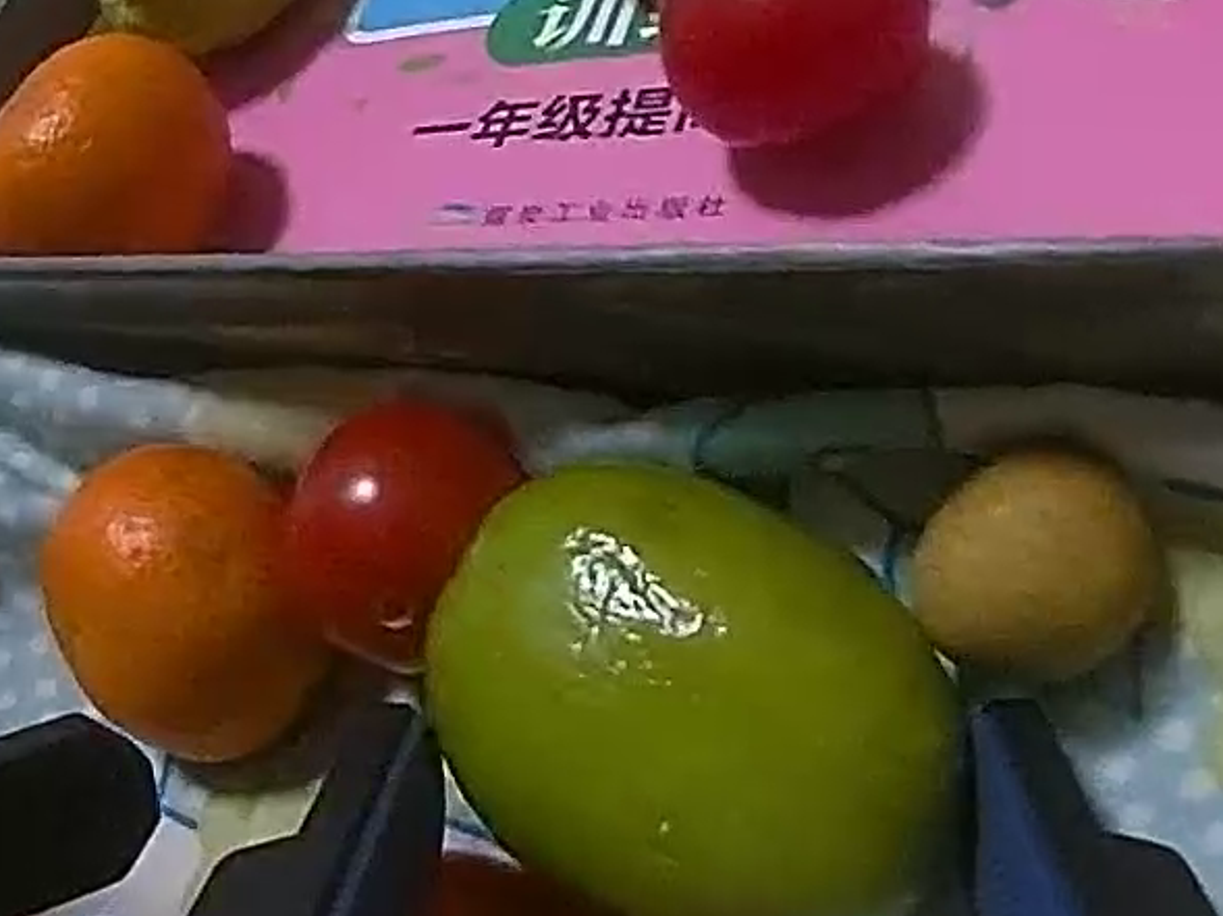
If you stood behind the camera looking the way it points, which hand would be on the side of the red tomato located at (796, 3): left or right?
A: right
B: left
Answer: A
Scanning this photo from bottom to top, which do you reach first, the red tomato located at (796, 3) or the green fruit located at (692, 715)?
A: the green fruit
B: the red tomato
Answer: A
